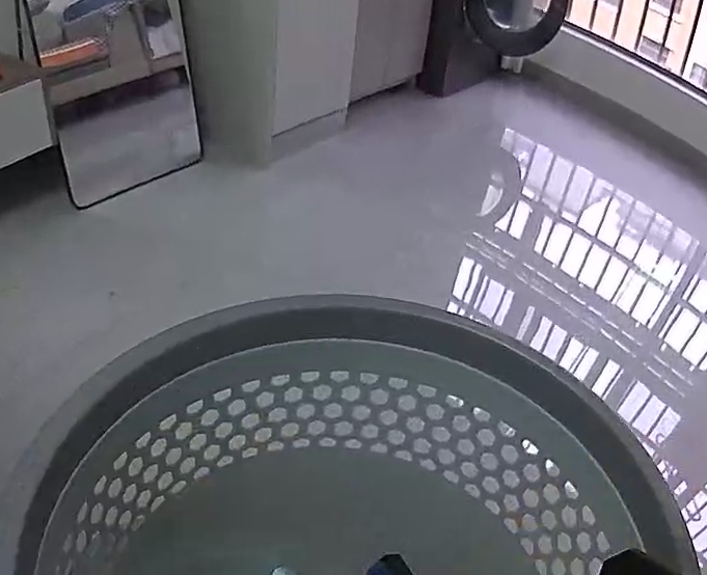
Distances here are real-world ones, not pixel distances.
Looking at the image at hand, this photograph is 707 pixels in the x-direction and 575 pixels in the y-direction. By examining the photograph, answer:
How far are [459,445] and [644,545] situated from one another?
0.112 meters

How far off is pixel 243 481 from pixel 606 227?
1.785 m

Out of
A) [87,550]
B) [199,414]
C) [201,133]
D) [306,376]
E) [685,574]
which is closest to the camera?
[685,574]

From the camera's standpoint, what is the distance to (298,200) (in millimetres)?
1636

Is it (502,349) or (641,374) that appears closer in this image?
(502,349)

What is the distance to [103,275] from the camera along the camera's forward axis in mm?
1304

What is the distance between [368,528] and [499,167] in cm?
178.2

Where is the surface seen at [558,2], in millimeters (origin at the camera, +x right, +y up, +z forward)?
(858, 1114, 2245)

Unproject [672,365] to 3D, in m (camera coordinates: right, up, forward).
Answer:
(0.808, -0.153, 1.445)

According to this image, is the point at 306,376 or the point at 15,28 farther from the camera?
the point at 15,28

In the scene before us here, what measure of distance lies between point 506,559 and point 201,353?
0.622 ft

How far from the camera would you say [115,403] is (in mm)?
228

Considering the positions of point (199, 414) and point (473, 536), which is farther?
point (473, 536)

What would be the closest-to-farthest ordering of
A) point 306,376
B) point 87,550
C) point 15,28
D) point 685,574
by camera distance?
point 685,574 → point 87,550 → point 306,376 → point 15,28

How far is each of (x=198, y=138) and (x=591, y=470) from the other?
170.1cm

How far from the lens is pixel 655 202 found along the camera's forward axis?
2.096 m

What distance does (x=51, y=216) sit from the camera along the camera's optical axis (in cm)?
144.1

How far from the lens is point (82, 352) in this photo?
1124mm

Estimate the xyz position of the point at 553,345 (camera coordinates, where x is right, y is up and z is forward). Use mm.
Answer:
(458, -112, 1393)

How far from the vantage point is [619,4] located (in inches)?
99.11

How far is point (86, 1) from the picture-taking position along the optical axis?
1.309 meters

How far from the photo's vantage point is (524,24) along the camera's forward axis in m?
2.320

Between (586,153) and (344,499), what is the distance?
2195 millimetres
